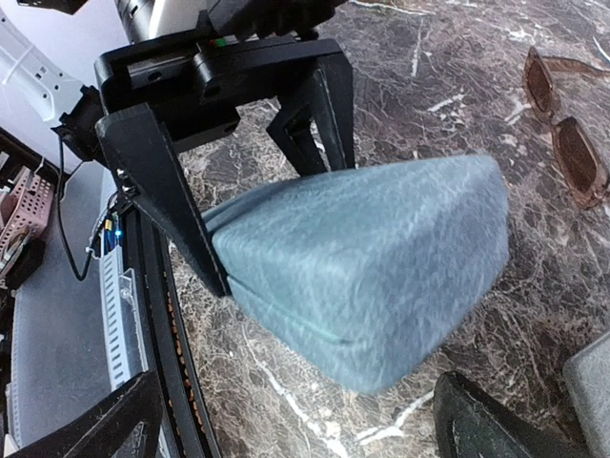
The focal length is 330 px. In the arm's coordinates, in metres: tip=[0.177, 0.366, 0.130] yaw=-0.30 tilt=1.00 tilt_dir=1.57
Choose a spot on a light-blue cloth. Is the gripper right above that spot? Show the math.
Light-blue cloth: pixel (360, 264)
Going straight down, the gripper lands at: (376, 389)
Offset right in the picture ≈ 0.033 m (measured in the arm's xy plane; from this camera angle, the point appears left of the landing spot)
Offset up in the picture ≈ 0.022 m
Picture right, in the arm's axes = (cos(yaw), sin(yaw)) = (cos(-0.30), sin(-0.30)) = (0.955, -0.296)
Picture up, in the arm's axes = (-sin(yaw), cos(yaw)) = (0.296, 0.955)
Move = offset right × picture right + offset up × picture up = 0.033 × (0.955, -0.296) + 0.022 × (0.296, 0.955) = (0.038, 0.011) m
Goal = tip + move = (0.177, 0.366) + (0.038, 0.011) = (0.215, 0.377) m
Length of the move = √(0.038² + 0.011²) = 0.040 m
Lined up (within 0.02 m)? 0.040 ≥ 0.02, so no
